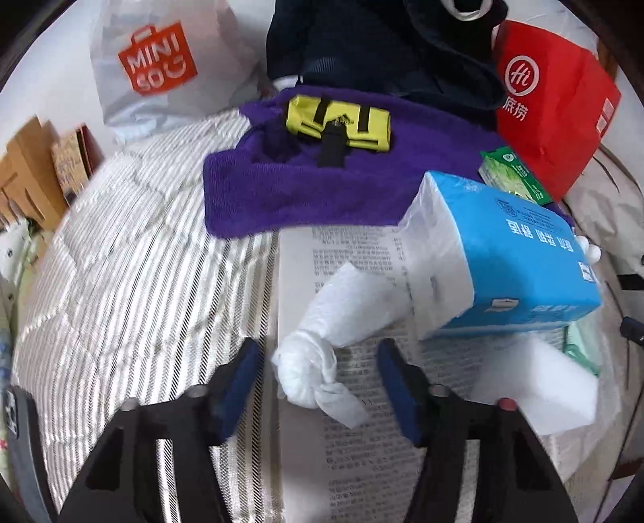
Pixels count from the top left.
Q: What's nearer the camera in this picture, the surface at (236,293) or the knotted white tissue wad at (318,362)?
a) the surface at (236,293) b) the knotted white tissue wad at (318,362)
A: b)
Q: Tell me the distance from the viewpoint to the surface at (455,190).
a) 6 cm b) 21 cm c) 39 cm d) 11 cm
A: d)
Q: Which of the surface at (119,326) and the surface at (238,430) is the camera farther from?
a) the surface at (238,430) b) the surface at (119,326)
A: b)
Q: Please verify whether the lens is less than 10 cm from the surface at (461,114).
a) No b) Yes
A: a)
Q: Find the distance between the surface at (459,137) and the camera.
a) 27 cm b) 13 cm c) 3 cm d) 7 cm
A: a)
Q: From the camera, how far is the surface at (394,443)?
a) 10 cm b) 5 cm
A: a)
